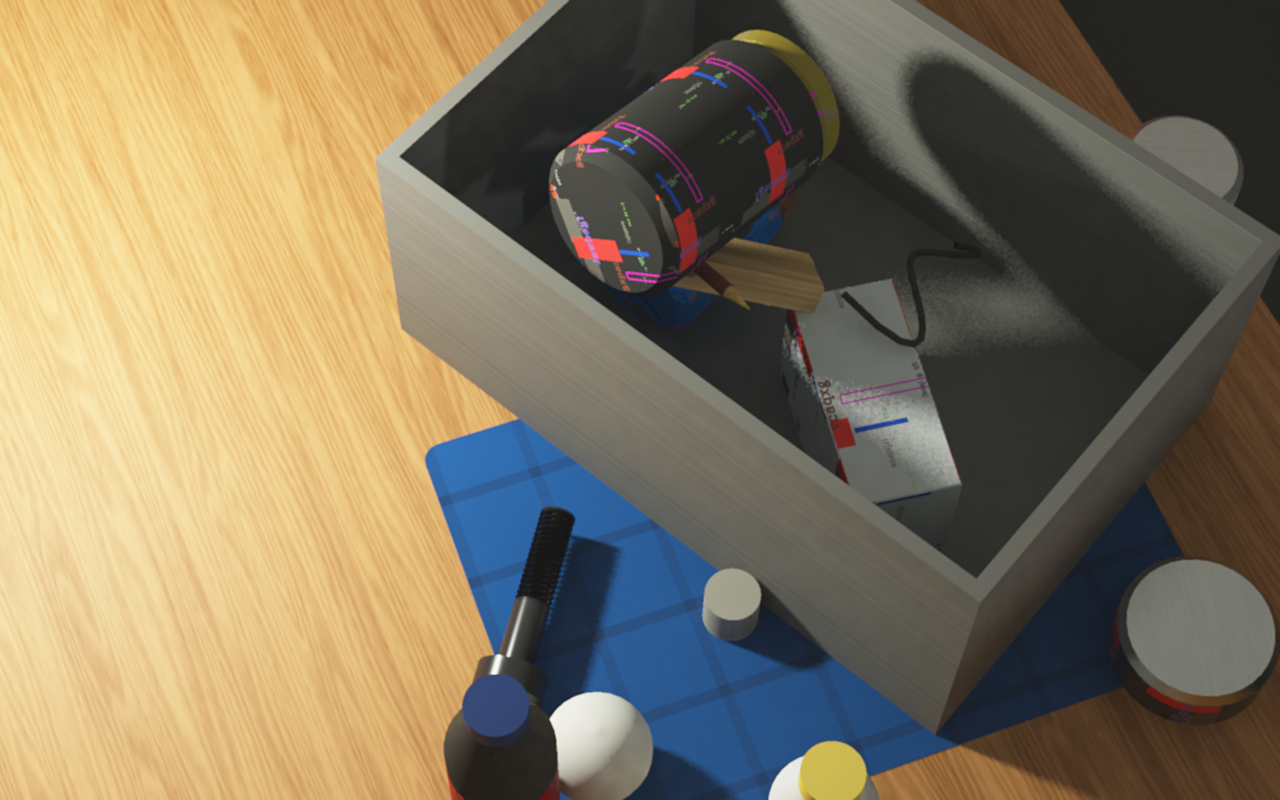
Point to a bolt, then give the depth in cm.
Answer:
(532, 605), 121.8 cm

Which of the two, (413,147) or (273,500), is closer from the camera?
(413,147)

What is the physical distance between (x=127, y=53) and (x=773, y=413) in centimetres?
46.2

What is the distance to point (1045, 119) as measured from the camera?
3.993 feet

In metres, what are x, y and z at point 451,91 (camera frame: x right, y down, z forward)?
(-0.097, -0.160, 1.204)

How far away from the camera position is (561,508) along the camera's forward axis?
124.6cm

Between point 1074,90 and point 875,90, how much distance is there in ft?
0.577

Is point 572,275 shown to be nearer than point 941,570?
No

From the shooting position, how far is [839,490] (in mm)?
1095

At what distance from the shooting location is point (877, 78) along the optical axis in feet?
4.252

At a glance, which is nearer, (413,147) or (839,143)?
(413,147)

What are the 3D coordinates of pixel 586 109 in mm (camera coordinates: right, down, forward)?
(-31, -167, 1335)

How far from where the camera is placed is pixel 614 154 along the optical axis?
1.121 metres

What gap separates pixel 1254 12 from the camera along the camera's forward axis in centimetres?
181.7

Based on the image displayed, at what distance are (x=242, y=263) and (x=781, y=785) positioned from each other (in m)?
0.477

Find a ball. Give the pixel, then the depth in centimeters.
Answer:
[601, 747], 115.3 centimeters

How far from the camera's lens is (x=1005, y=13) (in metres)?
1.448

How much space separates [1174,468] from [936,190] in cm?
20.7

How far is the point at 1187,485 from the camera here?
1.290 metres
